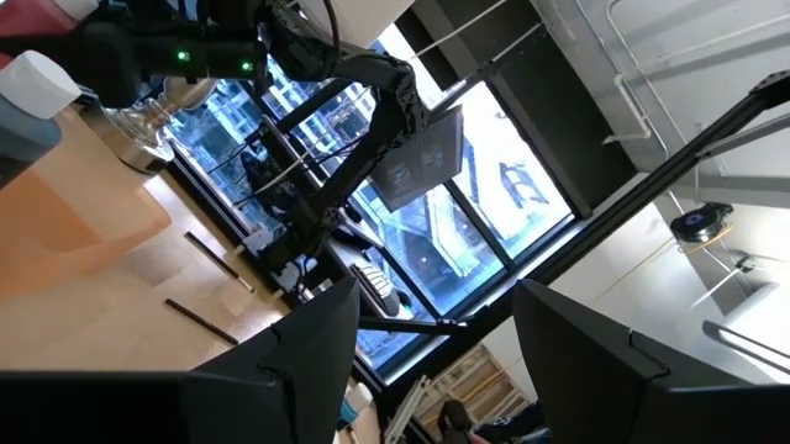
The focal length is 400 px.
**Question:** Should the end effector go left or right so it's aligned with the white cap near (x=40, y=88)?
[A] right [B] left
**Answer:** B

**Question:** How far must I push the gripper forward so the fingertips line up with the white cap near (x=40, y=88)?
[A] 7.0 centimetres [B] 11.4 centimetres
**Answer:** B

